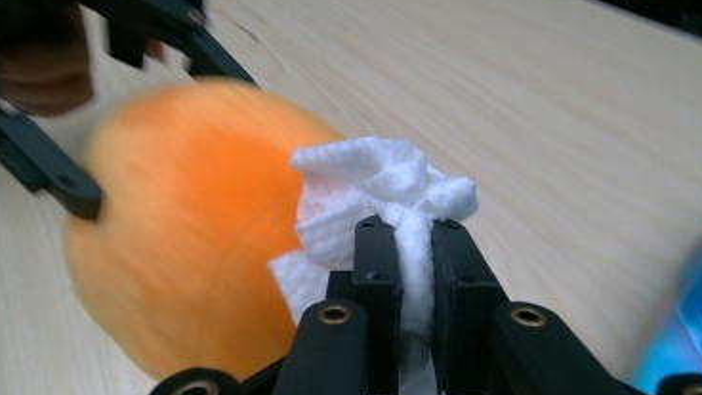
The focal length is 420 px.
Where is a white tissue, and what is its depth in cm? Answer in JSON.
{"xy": [371, 174], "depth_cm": 11.4}
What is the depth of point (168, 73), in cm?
35.4
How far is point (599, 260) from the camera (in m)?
0.23
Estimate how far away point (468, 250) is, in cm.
8.6
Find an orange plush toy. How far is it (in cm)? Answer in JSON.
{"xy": [187, 155], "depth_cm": 13.3}
